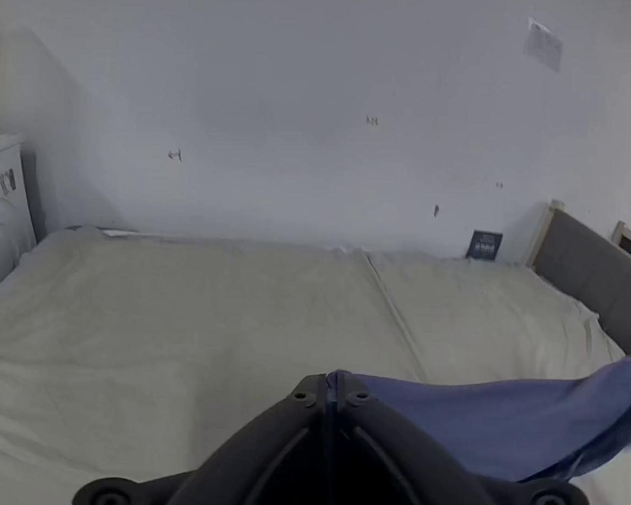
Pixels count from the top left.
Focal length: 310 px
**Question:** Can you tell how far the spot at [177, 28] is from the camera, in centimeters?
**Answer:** About 75 centimeters.

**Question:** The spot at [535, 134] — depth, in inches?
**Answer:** Roughly 40 inches from the viewpoint.

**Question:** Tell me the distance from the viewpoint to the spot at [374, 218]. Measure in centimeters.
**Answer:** 114 centimeters, roughly.

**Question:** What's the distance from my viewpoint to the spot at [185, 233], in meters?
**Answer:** The camera is 1.10 meters from the spot at [185, 233].

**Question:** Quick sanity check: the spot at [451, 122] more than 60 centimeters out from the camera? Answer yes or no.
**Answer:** Yes.

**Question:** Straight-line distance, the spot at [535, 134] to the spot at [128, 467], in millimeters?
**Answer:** Roughly 1609 millimeters.

